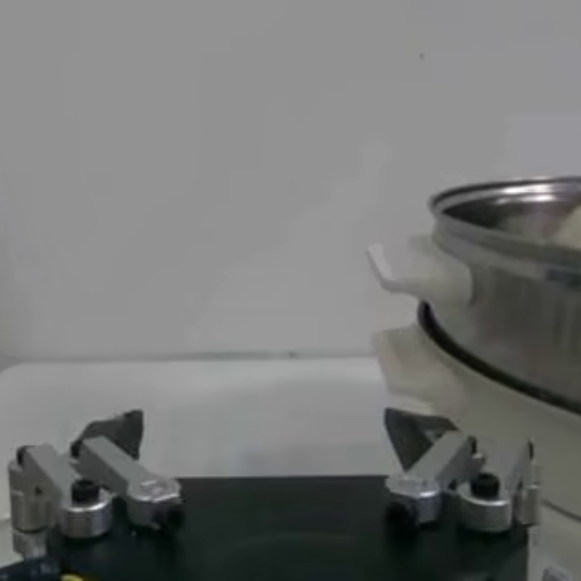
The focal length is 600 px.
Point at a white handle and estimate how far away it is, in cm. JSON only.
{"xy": [418, 272], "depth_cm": 31.8}
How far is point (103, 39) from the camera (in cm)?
61.2
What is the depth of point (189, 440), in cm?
53.1
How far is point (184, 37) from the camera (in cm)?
60.8
